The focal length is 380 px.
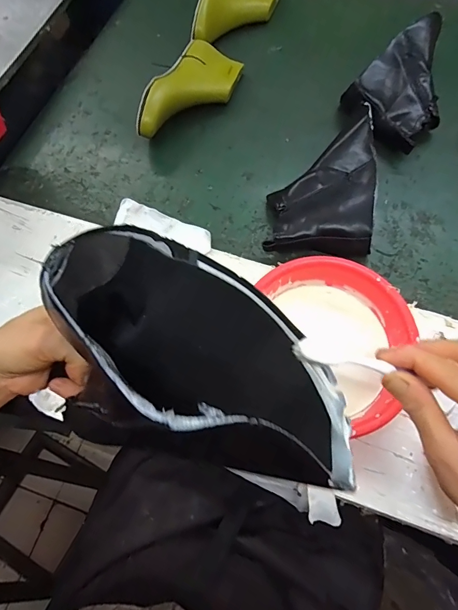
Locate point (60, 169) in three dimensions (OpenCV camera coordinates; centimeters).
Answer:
(-28.6, -23.3, 63.8)

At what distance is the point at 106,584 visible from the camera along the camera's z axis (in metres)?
0.416

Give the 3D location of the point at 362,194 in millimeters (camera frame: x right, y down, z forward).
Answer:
(188, -155, 517)

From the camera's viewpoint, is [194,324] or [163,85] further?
[163,85]

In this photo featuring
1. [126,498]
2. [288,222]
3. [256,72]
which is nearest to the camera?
[126,498]

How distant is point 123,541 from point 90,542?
0.170ft

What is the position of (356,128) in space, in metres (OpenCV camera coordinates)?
(0.182, -0.252, 0.519)

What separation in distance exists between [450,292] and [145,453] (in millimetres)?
471

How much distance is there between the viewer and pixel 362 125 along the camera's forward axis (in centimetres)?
51.4

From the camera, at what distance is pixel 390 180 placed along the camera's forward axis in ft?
1.943

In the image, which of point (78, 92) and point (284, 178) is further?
point (78, 92)

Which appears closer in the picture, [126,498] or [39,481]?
[126,498]

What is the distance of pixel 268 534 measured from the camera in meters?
0.460

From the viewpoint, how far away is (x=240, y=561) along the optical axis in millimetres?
442

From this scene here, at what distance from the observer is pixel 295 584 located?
436mm

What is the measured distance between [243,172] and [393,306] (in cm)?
33.9

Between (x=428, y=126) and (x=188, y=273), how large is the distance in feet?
1.879

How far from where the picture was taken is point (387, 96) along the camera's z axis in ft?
1.929

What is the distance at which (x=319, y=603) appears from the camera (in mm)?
425

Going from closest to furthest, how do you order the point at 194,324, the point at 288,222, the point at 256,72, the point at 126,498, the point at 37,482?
1. the point at 194,324
2. the point at 126,498
3. the point at 288,222
4. the point at 256,72
5. the point at 37,482

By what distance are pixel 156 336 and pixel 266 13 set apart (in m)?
0.789

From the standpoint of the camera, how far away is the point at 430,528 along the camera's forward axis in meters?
0.403

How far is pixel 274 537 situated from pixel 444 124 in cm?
68.9
